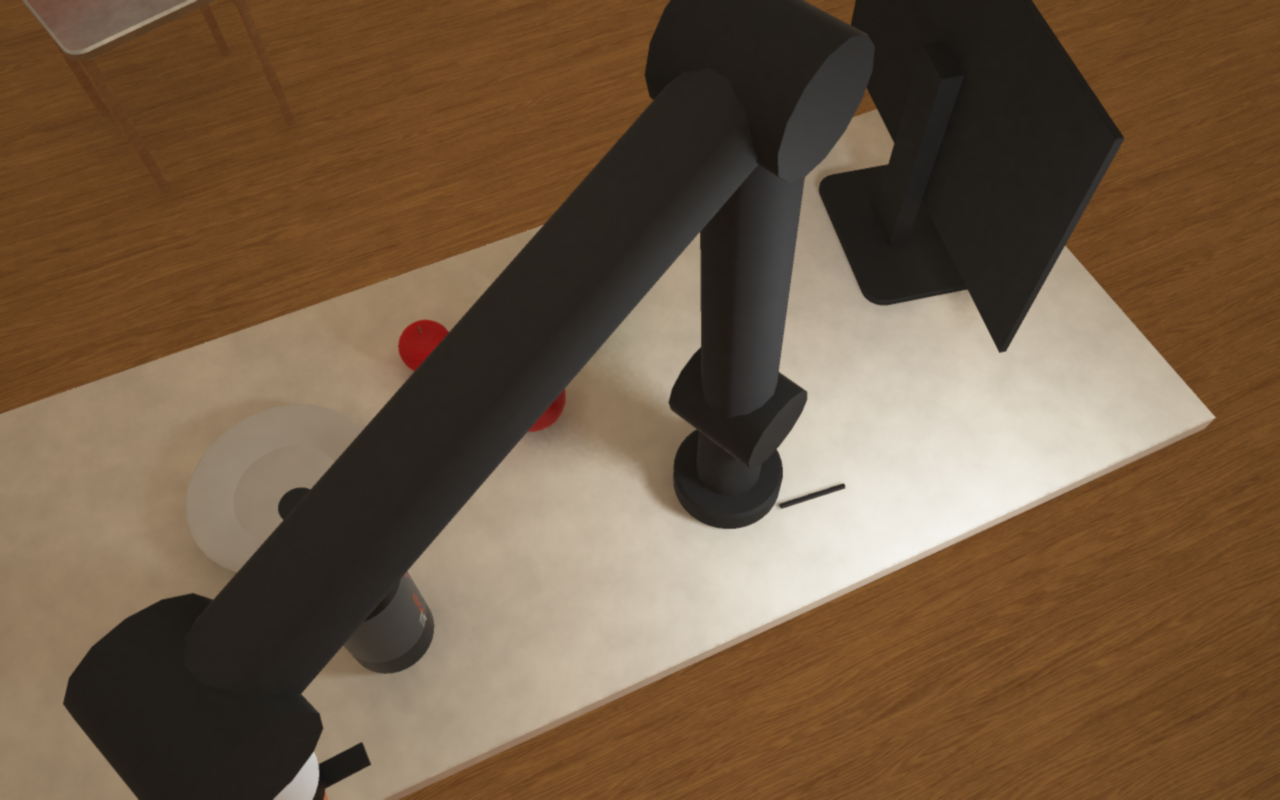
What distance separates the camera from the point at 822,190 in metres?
1.303

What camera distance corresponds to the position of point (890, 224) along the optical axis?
1232 mm

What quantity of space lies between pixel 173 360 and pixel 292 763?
782 millimetres

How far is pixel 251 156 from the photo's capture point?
8.746 ft

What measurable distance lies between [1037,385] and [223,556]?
937 mm

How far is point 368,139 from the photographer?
8.837ft

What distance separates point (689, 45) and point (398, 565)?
330mm

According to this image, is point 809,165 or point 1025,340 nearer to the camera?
point 809,165

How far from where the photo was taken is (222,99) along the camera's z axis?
9.126 feet

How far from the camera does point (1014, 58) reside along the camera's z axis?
92.6 centimetres

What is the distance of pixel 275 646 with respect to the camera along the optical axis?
20.05 inches

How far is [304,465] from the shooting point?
1108mm

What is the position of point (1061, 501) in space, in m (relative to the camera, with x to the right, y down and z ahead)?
(0.909, 0.219, 2.111)

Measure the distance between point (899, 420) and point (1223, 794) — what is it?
1.245m

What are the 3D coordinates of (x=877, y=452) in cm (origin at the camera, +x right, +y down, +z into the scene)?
(27.0, 6.0, 111.2)

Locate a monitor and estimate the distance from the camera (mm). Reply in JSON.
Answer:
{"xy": [970, 157], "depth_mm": 1048}

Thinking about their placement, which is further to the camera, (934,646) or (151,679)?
(934,646)

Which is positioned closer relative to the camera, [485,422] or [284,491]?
[485,422]
